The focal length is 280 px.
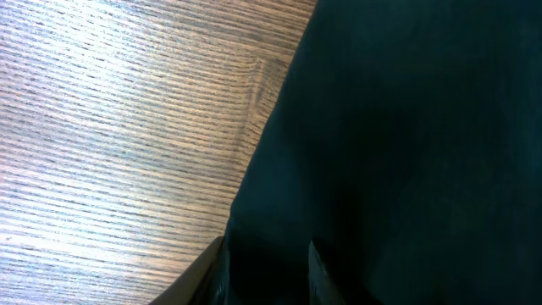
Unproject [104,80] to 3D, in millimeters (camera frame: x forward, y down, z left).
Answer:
(97, -26, 59)

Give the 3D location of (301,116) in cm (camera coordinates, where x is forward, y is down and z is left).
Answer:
(10.7, -1.4, -1.2)

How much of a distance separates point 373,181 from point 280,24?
0.241 ft

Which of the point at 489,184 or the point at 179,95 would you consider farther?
the point at 489,184

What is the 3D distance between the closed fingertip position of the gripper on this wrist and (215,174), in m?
0.04

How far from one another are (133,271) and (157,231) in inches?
0.85

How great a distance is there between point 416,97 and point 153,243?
0.12 m

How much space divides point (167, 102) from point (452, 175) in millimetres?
124

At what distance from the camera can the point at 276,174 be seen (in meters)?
0.11

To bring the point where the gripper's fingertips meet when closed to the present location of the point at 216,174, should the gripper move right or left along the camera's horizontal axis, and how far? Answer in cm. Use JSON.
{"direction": "left", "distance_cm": 2.1}

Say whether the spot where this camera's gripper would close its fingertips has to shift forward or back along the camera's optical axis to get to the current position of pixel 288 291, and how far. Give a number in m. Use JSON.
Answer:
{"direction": "forward", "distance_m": 0.028}

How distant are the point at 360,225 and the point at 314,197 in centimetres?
2.5

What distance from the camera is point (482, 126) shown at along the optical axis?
0.12 meters

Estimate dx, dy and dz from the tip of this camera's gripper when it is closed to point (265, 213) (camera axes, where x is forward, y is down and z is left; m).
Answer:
(0.020, -0.009, 0.002)

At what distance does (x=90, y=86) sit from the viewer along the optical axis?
9.7cm

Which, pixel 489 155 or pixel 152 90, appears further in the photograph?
pixel 489 155

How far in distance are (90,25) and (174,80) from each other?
3.2cm

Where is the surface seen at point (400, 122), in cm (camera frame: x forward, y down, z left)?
(11.2, -1.3, -5.3)

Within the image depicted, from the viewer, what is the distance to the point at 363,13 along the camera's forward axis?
100mm

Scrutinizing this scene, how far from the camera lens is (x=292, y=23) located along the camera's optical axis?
0.10 metres

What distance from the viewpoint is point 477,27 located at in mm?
106

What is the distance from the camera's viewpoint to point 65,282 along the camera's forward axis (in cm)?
11.3

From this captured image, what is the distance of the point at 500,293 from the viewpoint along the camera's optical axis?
0.451 ft

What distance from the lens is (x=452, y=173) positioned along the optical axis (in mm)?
120
